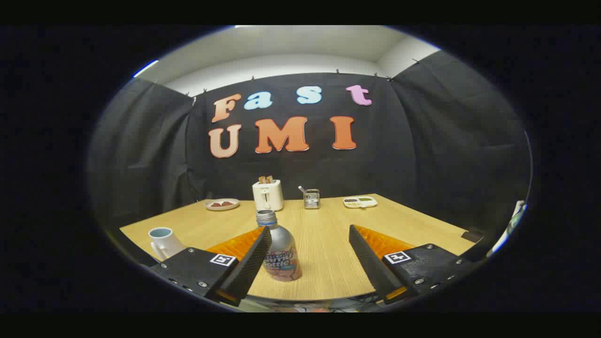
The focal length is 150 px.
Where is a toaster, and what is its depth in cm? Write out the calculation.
Pixel: (267, 195)
Opposite edges: (253, 198), (282, 194)
Span in pixels = √((282 - 253)² + (198 - 194)²) = 29 px
Actual span ≈ 13.4 cm
Depth = focal length · actual span / span in pixels = 150 · 13.4 / 29 = 69.3 cm
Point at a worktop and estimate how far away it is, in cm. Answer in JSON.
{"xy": [329, 234], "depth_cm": 40.3}
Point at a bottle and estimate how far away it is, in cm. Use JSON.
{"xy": [281, 253], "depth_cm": 18.1}
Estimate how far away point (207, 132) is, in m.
0.961
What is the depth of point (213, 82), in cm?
94.7
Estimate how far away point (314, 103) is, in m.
0.894
